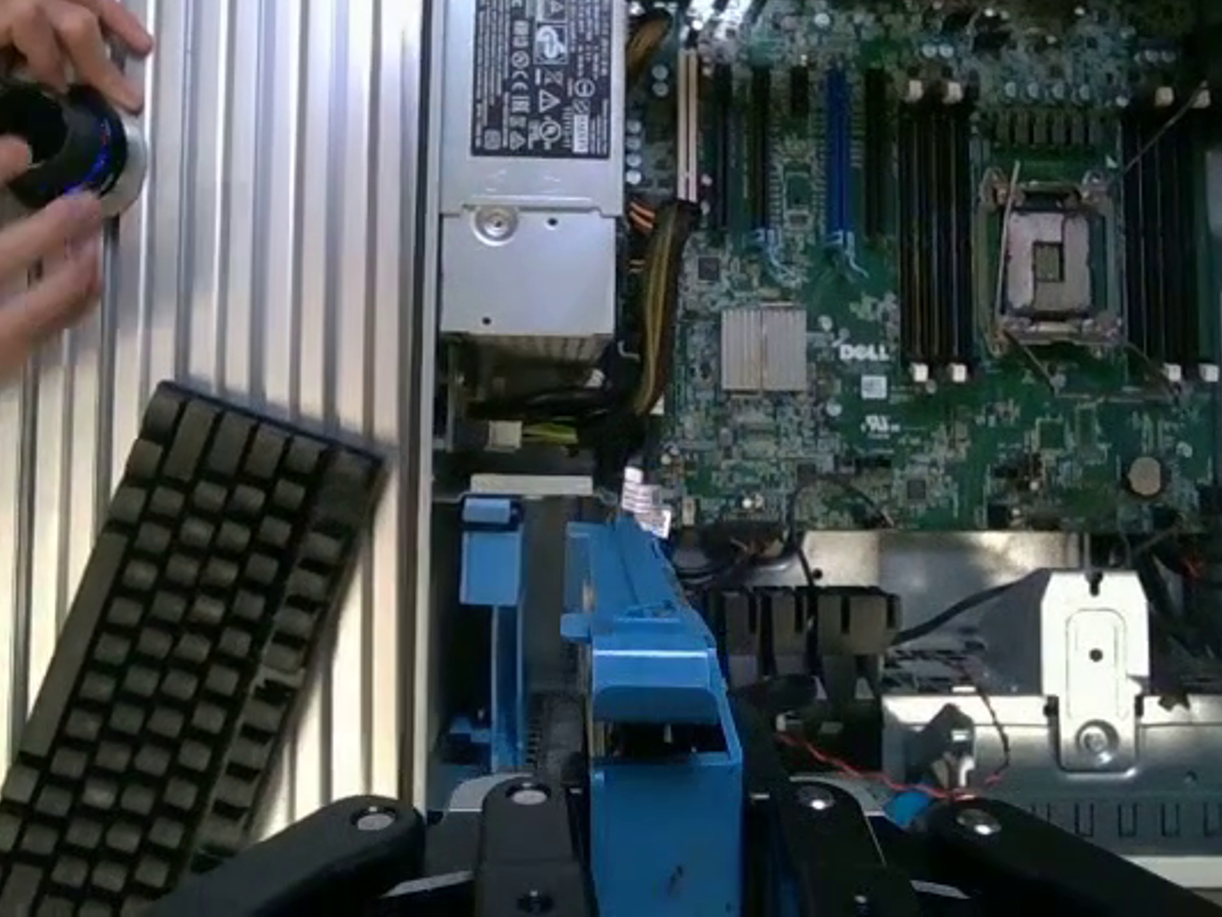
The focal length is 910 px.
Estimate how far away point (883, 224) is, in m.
0.477
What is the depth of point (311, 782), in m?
0.462
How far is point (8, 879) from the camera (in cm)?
43.8
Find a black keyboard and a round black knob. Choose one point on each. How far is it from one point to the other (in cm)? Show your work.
Black keyboard: at (166, 642), depth: about 44.0 cm
Round black knob: at (65, 148), depth: about 43.9 cm
Offset in the image plane: about 24.7 cm
Depth offset = 44.0 - 43.9 = 0.1 cm
Total distance = sqrt(offset in the image plane^2 + depth offset^2) = sqrt(24.7^2 + 0.1^2) = 24.7 cm
